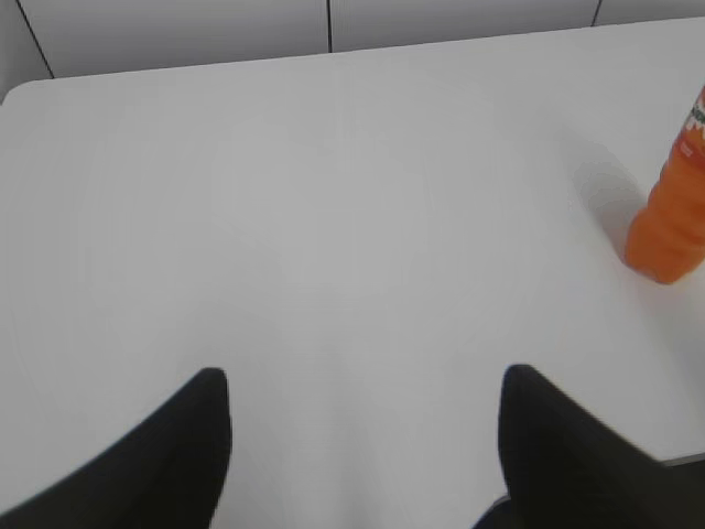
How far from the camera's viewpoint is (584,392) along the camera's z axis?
1.142 ft

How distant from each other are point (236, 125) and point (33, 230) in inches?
7.98

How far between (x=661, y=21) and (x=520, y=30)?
0.174 m

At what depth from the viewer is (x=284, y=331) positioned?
380 millimetres

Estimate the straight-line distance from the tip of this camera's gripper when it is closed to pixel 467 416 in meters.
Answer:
0.238

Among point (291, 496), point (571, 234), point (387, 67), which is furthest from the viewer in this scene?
point (387, 67)

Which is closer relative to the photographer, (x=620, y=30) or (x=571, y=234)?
(x=571, y=234)

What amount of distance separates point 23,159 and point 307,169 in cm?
26.2

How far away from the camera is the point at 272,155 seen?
0.507 metres

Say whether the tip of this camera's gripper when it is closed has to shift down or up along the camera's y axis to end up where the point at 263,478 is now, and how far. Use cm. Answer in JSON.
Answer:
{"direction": "down", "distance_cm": 10.0}

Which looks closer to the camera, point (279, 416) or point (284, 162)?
point (279, 416)

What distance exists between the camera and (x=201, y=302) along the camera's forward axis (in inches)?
15.59

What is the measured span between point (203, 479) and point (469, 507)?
10.22 inches

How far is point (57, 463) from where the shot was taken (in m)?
0.317

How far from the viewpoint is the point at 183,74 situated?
596 millimetres

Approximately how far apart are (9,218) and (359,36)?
426 millimetres

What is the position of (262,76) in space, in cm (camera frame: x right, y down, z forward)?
(-10.2, -18.9, 59.3)

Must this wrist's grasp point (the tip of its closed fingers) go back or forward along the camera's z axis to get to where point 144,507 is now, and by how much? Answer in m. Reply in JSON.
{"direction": "back", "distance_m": 0.047}

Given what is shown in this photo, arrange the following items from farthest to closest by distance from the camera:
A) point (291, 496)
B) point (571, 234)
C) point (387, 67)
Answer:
point (387, 67) → point (571, 234) → point (291, 496)

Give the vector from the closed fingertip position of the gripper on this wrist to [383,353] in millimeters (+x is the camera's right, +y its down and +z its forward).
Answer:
(17, 39, 249)

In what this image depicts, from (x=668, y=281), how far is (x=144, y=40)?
0.584 m

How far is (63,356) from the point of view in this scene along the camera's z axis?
36.6 centimetres

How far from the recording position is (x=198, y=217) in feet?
1.490

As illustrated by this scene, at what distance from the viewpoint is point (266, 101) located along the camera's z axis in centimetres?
56.3

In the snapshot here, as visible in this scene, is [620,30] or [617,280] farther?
[620,30]

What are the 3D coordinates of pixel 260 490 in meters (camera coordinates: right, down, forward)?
(-0.054, 0.137, 0.309)

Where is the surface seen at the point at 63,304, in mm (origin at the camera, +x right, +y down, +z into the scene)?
(-212, 40, 395)
